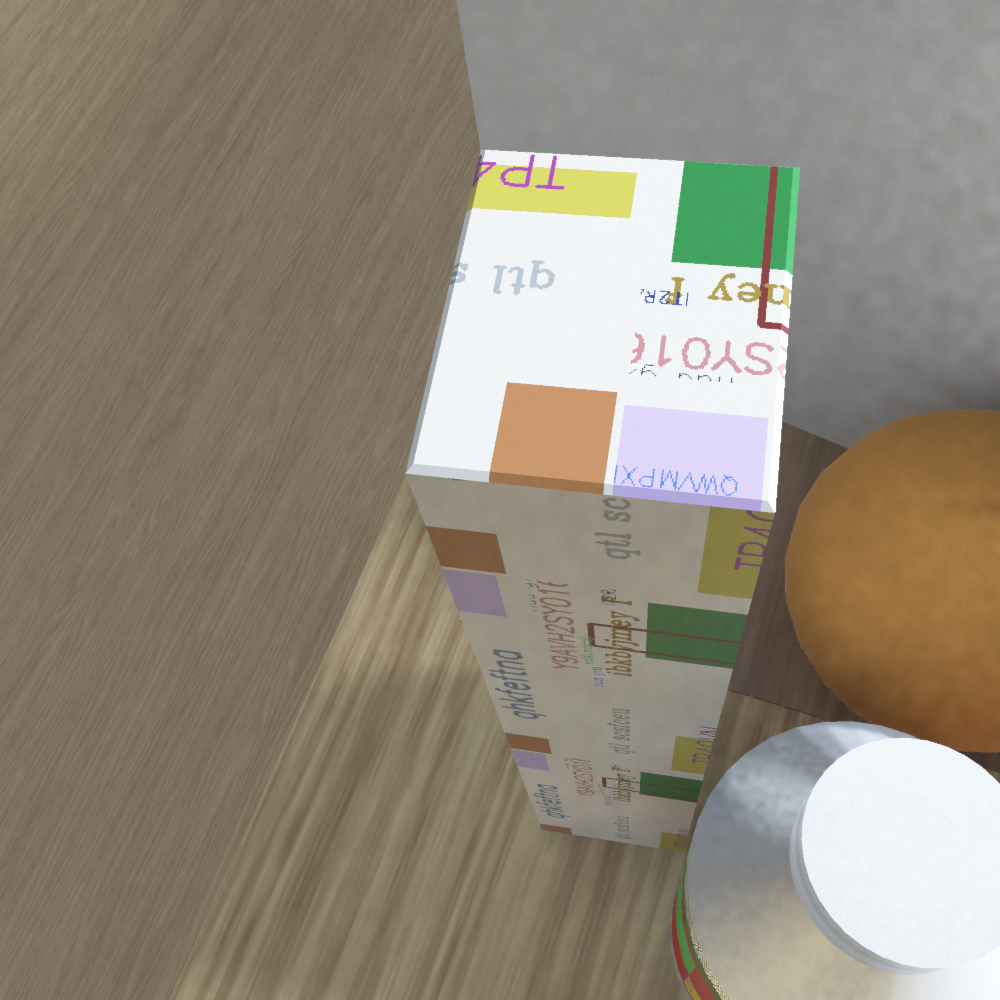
Which is closer: the bottle near [843, 873], the box near [609, 464]? Answer in a sentence. Depth-wise, of the bottle near [843, 873] and the box near [609, 464], the nearer is the box.
I'm wondering how far the spot at pixel [941, 217] is from the spot at pixel [774, 884]. Answer in a sentence. A string stretched from the spot at pixel [774, 884] to the spot at pixel [941, 217] would measure 143 millimeters.
depth from camera for the spot at pixel [35, 649]
Answer in a sentence. From the look of it, the spot at pixel [35, 649] is 1050 millimeters from the camera.
Does the spot at pixel [604, 152] lie beyond 200 millimeters of the camera? Return a boolean. true
I wonder if the spot at pixel [511, 436] is further away from the camera than the spot at pixel [941, 217]. Return a boolean. false
How far into the scene is the spot at pixel [150, 677], counting from the camera? Answer in a sentence. The spot at pixel [150, 677] sits 1026 millimeters from the camera.
How far do you reckon the spot at pixel [511, 436] is from the box near [609, 464]? Answer in a sentence. The 3D distance between the spot at pixel [511, 436] and the box near [609, 464] comes to 10 millimeters.
